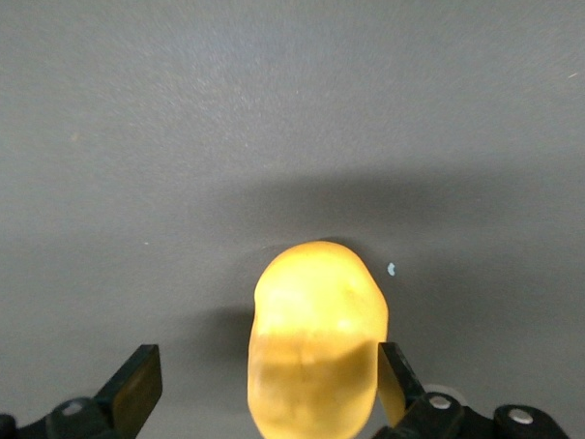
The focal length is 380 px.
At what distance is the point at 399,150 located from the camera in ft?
0.589

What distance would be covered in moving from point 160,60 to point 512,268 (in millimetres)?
201

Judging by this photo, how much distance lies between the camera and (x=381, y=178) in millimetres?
183

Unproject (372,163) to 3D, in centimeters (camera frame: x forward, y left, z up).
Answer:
(18.1, -3.9, 2.7)

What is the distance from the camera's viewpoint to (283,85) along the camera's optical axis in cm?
17.5

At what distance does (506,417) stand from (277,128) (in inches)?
5.56

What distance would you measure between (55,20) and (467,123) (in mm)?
197

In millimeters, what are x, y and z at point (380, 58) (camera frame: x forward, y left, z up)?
(172, -40, 74)

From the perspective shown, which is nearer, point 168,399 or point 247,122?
point 247,122

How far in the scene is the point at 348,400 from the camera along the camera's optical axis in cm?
14.9

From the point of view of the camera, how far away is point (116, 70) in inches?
6.94

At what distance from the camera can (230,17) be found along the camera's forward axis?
0.170 meters

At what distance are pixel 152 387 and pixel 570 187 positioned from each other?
0.685 feet

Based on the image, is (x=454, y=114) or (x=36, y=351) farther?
(x=36, y=351)

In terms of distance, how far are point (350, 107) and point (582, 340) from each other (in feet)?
0.570

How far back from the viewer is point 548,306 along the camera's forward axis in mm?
193

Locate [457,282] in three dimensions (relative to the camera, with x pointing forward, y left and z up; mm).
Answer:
(192, -85, -33)

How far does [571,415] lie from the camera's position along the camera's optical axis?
0.672 feet

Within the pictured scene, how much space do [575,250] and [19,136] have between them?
0.927 ft

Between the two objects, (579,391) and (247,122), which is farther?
(579,391)

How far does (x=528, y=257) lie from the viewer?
0.188 m
